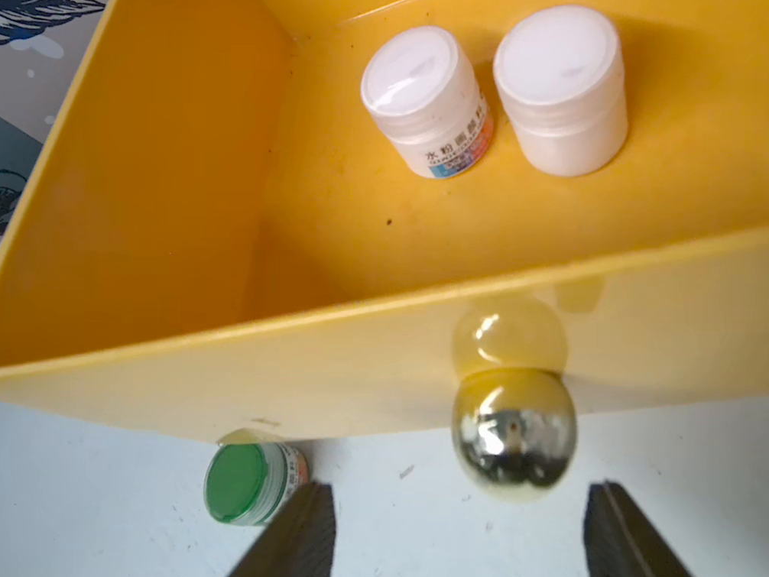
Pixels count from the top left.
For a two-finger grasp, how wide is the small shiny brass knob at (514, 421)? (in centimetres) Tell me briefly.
In reality, the small shiny brass knob at (514, 421) is 2.1 cm wide.
